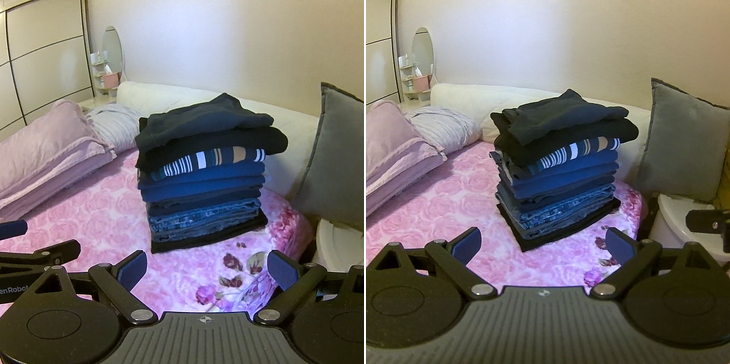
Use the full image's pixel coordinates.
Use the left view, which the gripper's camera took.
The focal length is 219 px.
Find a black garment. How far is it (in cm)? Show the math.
Position in the image: (206, 240)
Edges: (151, 251), (266, 217)
Apparent size = sqrt((266 - 151)**2 + (251 - 217)**2) = 120 px
Physical size ~ 37.2 cm
Depth = focal length * physical size / apparent size = 219 * 37.2 / 120 = 67.9 cm
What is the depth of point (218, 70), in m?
0.927
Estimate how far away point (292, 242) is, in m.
0.684
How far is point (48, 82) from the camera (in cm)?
155.8
